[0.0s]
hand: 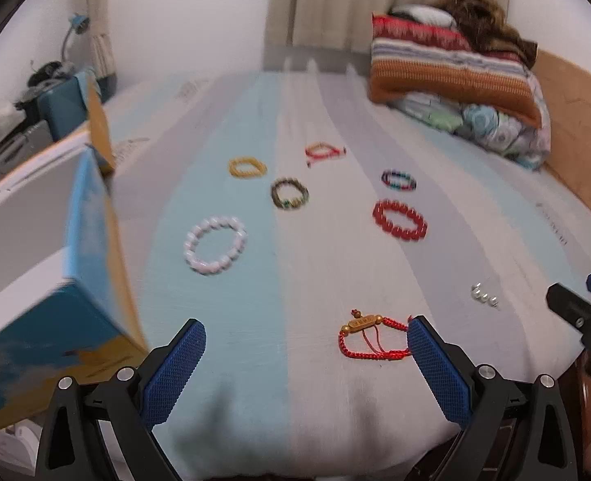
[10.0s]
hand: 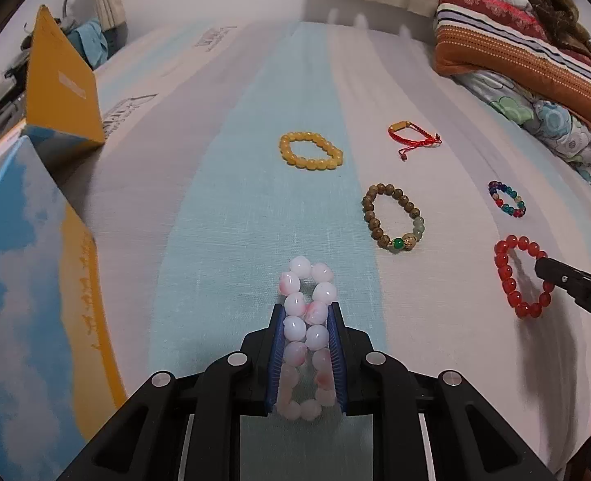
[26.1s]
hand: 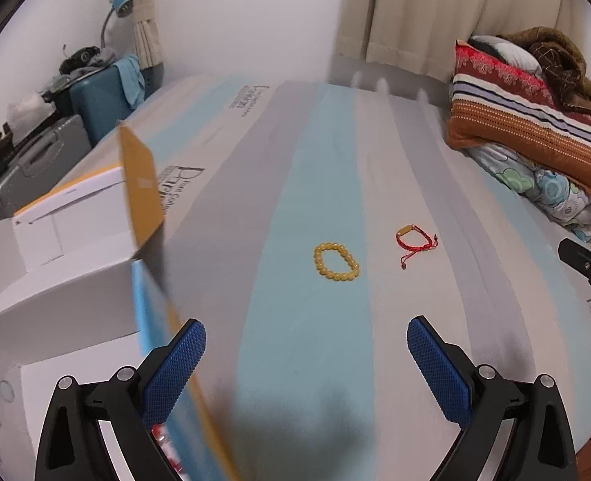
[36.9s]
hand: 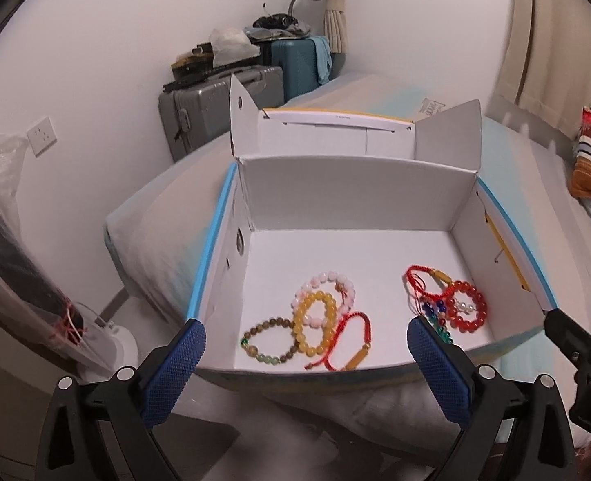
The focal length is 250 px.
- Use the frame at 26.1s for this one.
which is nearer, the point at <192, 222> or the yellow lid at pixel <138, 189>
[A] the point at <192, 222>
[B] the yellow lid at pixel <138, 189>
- B
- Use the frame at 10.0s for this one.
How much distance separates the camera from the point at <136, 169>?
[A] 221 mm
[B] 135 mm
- A
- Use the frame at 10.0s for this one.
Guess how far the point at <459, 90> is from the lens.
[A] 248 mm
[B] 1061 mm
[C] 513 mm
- C
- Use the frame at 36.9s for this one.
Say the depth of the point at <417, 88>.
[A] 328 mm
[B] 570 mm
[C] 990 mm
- C
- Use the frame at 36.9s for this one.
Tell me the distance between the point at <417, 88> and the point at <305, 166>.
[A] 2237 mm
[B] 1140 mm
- B
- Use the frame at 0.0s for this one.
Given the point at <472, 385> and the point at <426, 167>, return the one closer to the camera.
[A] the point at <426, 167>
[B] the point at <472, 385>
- B
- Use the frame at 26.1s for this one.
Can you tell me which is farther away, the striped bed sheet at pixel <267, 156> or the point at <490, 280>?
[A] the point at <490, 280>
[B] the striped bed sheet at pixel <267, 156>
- B
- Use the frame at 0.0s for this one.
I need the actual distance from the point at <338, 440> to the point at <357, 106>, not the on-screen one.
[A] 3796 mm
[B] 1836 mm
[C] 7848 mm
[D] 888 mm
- D
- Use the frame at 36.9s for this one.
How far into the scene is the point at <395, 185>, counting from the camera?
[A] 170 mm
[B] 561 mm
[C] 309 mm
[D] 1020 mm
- C
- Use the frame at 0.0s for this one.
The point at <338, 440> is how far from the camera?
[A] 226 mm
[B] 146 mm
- B
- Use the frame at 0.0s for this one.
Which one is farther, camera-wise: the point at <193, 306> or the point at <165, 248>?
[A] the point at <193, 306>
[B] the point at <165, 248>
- B
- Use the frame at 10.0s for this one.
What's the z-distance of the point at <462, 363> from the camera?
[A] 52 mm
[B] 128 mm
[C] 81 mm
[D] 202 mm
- B
